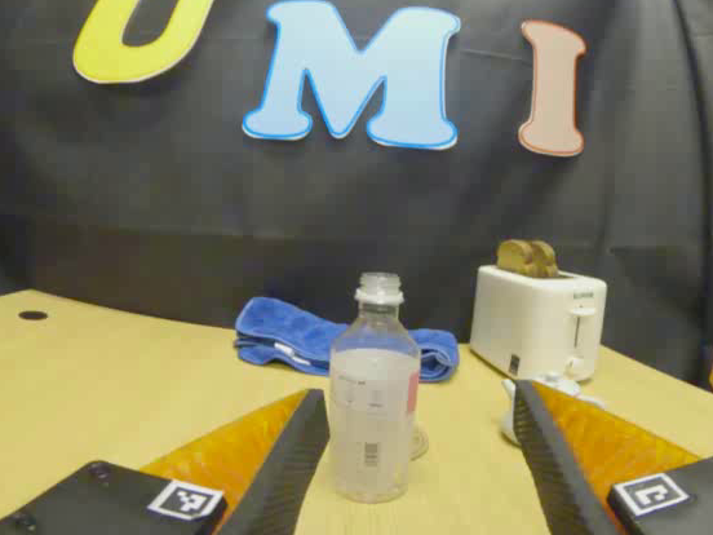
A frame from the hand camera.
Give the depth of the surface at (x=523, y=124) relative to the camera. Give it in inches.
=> 25.4 inches
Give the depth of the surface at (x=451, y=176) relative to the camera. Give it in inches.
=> 26.2 inches
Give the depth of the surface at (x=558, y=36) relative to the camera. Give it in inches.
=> 24.4 inches
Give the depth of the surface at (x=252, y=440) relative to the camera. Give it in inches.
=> 4.5 inches
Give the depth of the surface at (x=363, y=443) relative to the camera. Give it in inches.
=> 11.0 inches
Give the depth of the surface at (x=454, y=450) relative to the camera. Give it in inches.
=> 15.4 inches
